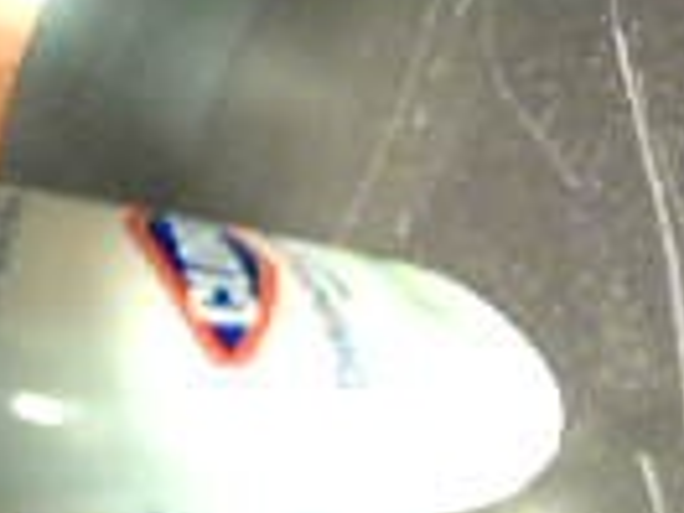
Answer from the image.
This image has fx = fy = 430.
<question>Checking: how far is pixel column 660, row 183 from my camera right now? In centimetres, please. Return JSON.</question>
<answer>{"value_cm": 11.9}</answer>
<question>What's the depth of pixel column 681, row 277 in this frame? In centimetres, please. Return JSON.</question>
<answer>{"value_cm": 11.2}</answer>
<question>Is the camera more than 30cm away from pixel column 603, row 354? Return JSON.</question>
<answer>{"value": false}</answer>
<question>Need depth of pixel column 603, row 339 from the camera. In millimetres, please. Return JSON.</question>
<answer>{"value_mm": 133}</answer>
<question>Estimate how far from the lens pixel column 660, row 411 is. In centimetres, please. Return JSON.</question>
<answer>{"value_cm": 11.3}</answer>
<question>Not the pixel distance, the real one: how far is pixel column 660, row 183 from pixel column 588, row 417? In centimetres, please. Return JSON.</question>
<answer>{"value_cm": 8.7}</answer>
